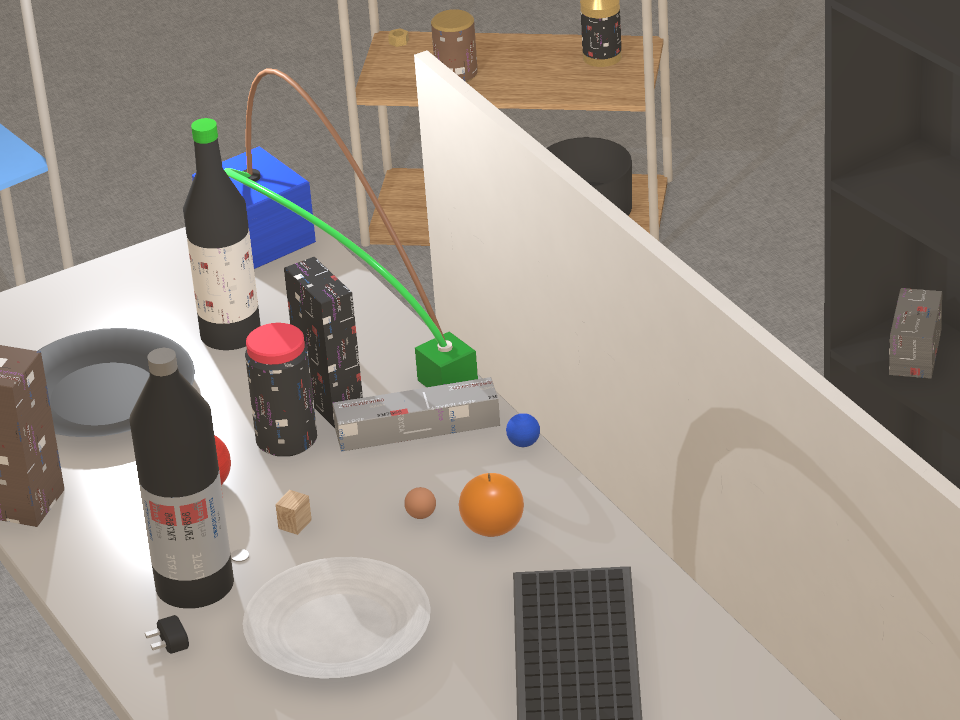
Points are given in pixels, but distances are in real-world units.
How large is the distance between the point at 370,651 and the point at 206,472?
26.1 cm

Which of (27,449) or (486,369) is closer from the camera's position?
(27,449)

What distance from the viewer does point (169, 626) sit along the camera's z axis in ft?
11.25

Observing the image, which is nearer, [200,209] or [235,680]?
[235,680]

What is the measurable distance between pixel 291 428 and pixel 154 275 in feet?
1.48

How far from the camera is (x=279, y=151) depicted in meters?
5.88

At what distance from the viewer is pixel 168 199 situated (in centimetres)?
576.6

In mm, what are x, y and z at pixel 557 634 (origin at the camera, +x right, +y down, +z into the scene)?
(83, 295, 3395)

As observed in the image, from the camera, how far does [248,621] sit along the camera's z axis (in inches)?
135.22

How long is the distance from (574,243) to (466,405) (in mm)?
351

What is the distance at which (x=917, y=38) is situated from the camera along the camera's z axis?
4278 millimetres

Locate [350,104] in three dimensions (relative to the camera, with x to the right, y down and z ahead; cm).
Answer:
(-22.2, -43.9, 543.0)

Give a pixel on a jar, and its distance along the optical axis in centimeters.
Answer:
(280, 389), 364.4 centimeters

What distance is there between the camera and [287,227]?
13.246ft

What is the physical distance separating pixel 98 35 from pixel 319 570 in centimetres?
297.2

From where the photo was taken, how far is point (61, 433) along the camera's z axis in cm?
373.4

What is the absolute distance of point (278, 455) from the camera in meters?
3.70

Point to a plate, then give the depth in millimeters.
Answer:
(336,617), 3456 millimeters

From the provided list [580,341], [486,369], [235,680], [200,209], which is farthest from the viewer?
[486,369]
